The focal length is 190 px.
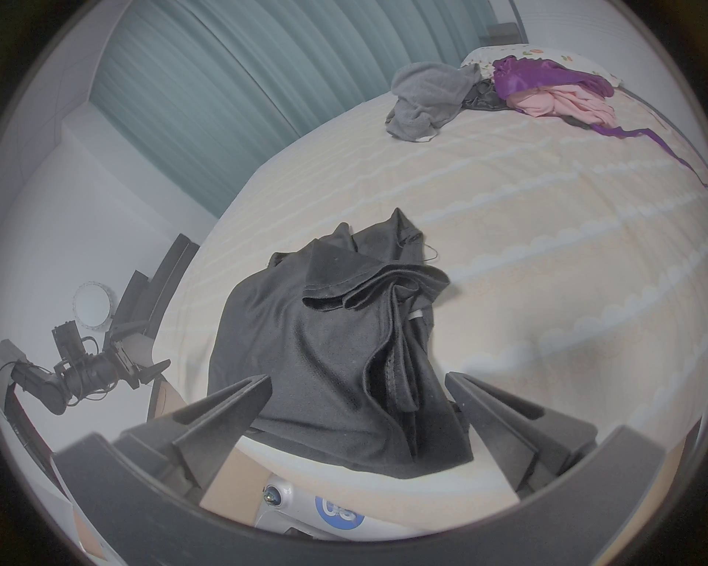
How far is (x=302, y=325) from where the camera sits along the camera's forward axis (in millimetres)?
173

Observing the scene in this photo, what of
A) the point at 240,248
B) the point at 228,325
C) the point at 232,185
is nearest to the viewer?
the point at 228,325

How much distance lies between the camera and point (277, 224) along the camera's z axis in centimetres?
38.3

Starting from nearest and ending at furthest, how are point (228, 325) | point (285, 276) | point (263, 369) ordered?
1. point (263, 369)
2. point (285, 276)
3. point (228, 325)

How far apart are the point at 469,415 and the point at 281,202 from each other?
0.52m

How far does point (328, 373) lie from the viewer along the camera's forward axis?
0.14 metres

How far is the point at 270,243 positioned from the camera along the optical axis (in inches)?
13.80

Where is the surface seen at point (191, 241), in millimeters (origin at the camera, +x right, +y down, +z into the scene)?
(-1929, -502, 1831)

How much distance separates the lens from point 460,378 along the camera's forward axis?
0.263ft

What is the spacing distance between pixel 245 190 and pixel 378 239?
1.13m

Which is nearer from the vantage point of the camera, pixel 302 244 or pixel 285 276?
pixel 285 276

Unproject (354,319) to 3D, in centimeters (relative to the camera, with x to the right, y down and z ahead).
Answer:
(0.1, 2.9, 15.0)

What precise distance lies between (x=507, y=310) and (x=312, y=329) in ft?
0.52

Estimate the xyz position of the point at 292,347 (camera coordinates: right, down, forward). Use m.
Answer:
(-0.055, 0.058, 0.164)

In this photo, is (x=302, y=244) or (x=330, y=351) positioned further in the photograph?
(x=302, y=244)

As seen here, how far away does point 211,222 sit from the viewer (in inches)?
79.91

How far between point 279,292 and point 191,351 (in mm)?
324

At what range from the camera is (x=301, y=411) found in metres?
0.13

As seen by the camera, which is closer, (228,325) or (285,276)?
(285,276)

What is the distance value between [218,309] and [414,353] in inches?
15.18

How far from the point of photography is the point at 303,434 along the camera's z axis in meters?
0.12

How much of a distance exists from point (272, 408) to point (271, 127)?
6.058 feet

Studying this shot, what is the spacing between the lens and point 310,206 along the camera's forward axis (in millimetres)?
347
